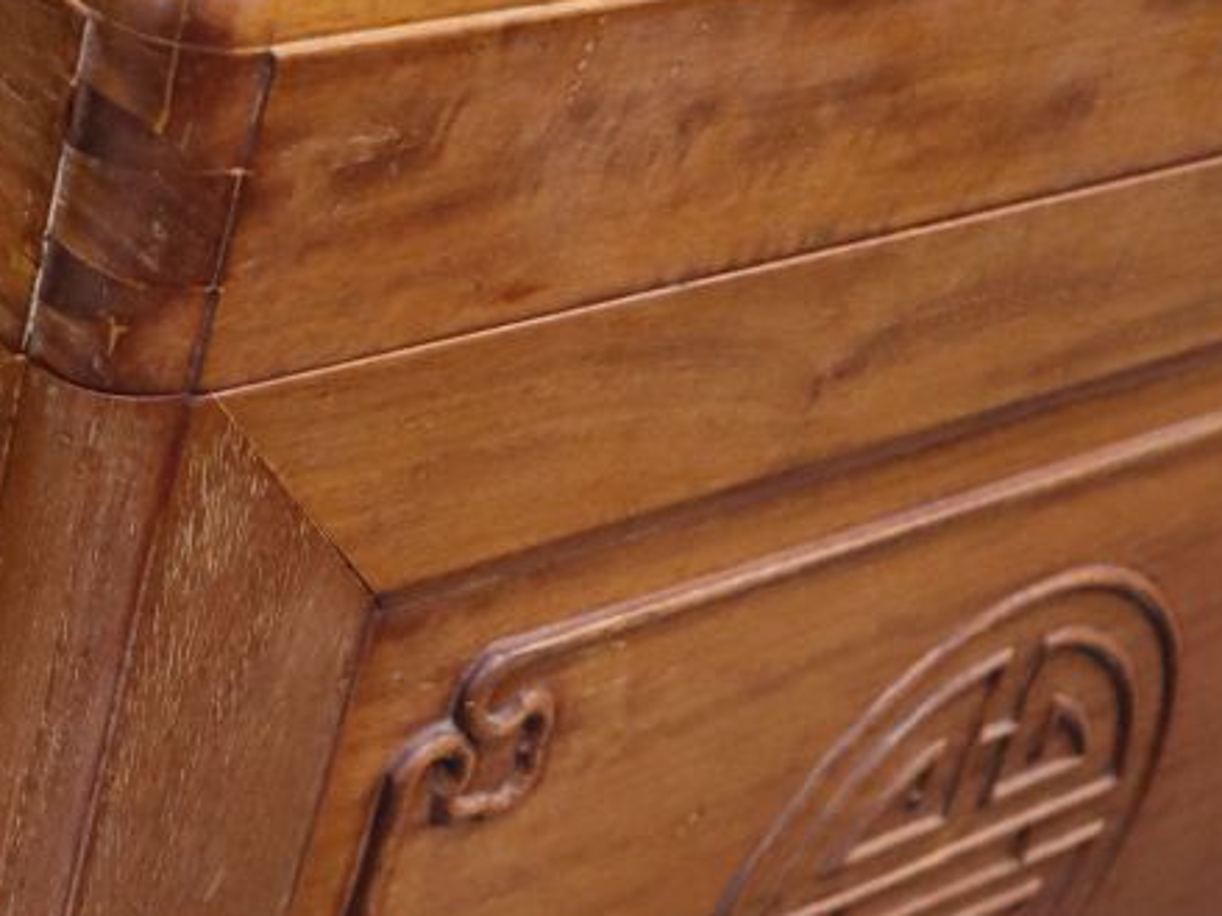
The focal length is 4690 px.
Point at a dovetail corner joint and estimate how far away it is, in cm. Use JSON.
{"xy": [143, 210], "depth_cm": 77.7}
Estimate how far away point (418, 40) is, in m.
0.79
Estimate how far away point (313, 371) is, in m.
0.82
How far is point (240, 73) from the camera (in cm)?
77.1
